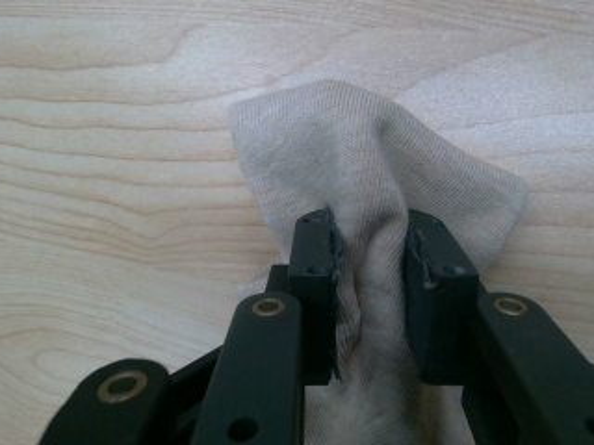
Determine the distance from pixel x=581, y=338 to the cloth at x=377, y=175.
It's about 3.1 inches.
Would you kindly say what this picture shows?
A black gripper is pinching a piece of greyish-beige fabric over a pale wood-grain surface.
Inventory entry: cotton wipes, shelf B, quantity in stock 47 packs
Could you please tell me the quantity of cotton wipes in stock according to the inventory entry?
47 packs
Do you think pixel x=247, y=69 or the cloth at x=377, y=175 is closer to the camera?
The cloth at x=377, y=175 is closer to the camera.
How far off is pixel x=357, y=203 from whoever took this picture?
Approximately 3.6 inches.
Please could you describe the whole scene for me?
Two dark gripper jaws reach in from the bottom of the view and hold a bunched, light greyish-beige cloth between them. The cloth fans out beyond the jaws over a pale surface with a wavy wood grain. Brass-coloured rings are visible on the gripper's dark parts.
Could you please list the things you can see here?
A cloth, a gripper, a wood-grain surface
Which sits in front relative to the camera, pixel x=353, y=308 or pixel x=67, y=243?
I'd say pixel x=353, y=308.
